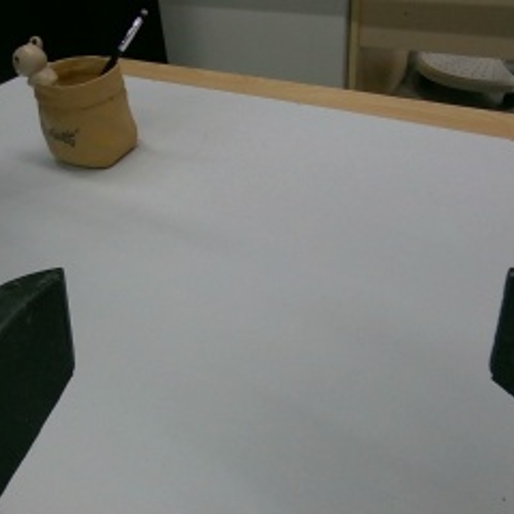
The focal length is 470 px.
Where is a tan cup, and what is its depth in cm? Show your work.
Position in the image: (91, 131)
Edge pixels: (41, 125), (127, 101)
Apparent size = √((127 − 41)² + (125 − 101)²) = 89 px
Real size ≈ 7.8 cm
Depth = focal length × real size / apparent size = 470 × 7.8 / 89 = 41.2 cm
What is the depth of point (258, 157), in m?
0.41
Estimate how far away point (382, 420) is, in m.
0.21
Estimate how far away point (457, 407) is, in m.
0.21
